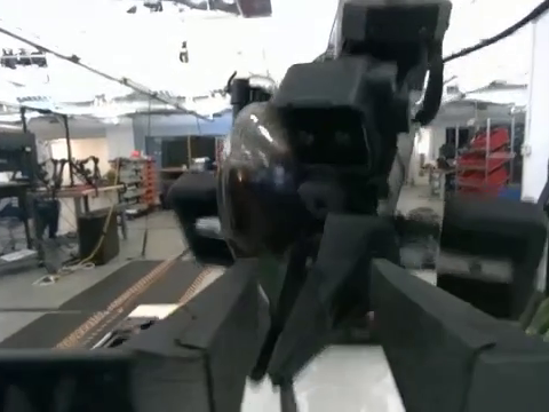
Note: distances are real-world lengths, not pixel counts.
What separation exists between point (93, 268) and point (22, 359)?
431.9 cm

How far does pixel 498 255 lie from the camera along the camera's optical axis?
0.160 m

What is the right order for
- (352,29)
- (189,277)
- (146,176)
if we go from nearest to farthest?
(352,29)
(189,277)
(146,176)

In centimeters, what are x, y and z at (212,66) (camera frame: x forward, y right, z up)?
(462.5, -77.1, 172.6)

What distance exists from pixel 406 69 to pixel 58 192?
4371mm

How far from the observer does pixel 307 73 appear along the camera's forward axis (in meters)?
0.192

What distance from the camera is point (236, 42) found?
446.9 centimetres

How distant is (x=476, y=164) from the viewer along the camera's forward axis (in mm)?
4675

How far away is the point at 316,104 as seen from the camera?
17.3 cm

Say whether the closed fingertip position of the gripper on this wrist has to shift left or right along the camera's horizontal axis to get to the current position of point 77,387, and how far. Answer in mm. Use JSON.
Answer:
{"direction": "left", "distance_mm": 31}

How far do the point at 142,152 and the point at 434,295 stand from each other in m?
5.468

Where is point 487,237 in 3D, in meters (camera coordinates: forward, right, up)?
(0.161, 0.095, -0.014)

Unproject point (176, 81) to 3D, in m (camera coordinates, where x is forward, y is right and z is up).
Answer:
(4.796, -1.256, 1.597)

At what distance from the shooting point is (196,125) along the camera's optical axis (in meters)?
5.203

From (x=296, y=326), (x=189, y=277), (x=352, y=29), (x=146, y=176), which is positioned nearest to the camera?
(x=296, y=326)

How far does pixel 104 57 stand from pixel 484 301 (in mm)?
5268

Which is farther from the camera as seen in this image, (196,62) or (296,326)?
(196,62)

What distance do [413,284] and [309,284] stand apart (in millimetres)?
84

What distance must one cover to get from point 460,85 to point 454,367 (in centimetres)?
543.6

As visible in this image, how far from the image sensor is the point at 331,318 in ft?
0.531

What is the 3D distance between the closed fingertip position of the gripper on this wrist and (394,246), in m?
0.080

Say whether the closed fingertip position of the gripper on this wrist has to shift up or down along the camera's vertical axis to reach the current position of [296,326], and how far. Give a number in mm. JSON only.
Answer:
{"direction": "down", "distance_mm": 31}

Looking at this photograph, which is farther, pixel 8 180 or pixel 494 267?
pixel 8 180

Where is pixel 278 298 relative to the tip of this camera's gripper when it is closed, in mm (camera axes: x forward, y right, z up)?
(64, -10, -23)

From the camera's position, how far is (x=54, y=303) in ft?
9.845

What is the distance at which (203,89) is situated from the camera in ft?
15.651

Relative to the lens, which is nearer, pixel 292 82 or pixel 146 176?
pixel 292 82
